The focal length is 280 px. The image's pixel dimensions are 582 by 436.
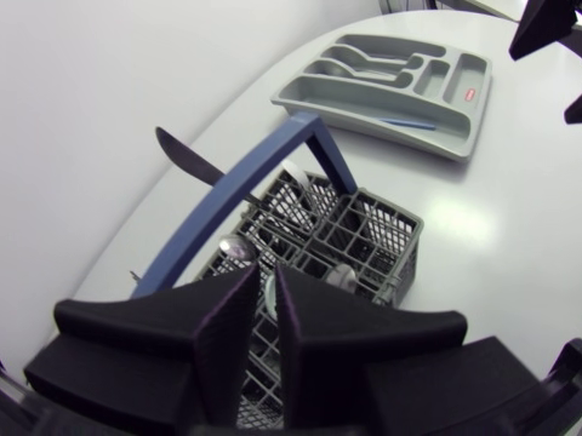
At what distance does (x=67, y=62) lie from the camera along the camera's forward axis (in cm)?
33.8

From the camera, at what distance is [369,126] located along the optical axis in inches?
14.70

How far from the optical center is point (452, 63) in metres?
0.376

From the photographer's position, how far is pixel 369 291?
182mm

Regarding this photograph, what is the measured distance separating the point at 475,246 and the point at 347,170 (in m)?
0.197

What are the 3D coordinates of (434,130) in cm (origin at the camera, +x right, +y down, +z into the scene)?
(22.4, -13.1, 36.8)

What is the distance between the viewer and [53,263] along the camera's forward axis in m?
0.464

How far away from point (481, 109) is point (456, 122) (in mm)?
50

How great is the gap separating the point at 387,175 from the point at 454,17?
638 millimetres

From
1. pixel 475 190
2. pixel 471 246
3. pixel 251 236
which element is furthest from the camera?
pixel 475 190

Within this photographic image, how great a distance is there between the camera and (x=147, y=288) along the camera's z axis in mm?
120

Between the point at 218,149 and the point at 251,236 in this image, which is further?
the point at 218,149

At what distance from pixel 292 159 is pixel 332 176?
25.7 cm

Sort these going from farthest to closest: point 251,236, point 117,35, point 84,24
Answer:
1. point 117,35
2. point 84,24
3. point 251,236

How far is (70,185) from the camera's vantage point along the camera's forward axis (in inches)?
17.71

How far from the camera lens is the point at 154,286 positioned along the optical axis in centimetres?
12.0

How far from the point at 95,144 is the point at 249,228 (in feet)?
1.505

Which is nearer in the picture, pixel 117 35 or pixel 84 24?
pixel 84 24

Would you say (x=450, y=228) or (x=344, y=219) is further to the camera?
(x=450, y=228)

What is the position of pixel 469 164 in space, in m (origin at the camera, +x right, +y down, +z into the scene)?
(0.250, -0.070, 0.319)

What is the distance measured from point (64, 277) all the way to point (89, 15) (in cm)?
60.5

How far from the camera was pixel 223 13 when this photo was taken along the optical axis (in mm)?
537

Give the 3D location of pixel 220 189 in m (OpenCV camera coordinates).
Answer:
(-0.036, -0.014, 0.138)
